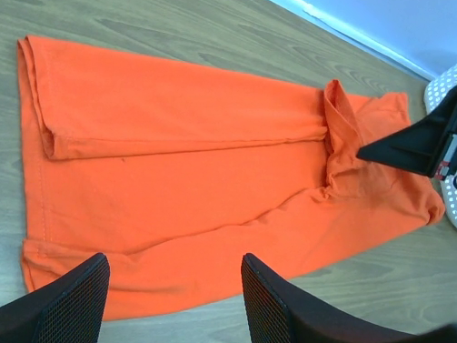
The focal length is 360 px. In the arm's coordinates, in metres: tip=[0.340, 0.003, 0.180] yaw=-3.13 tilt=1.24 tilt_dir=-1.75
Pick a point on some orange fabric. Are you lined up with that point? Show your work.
Orange fabric: at (172, 166)
Where the gripper would land if lowered vertically: (81, 290)
Offset right in the picture ≈ 0.080 m
Offset up in the picture ≈ 0.126 m
Picture right, in the arm's axes = (cos(yaw), sin(yaw)) = (cos(-3.13), sin(-3.13)) = (-1.000, -0.012)
Picture up, in the arm's axes = (-sin(yaw), cos(yaw)) = (0.012, -1.000)
Move = offset right × picture right + offset up × picture up = 0.080 × (-1.000, -0.012) + 0.126 × (0.012, -1.000) = (-0.078, -0.127) m
Goal = tip + move = (0.340, 0.003) + (-0.078, -0.127) = (0.262, -0.124) m
Length of the move = √((-0.078)² + (-0.127)²) = 0.149 m
Lined up (within 0.02 m)? 0.149 ≥ 0.02, so no
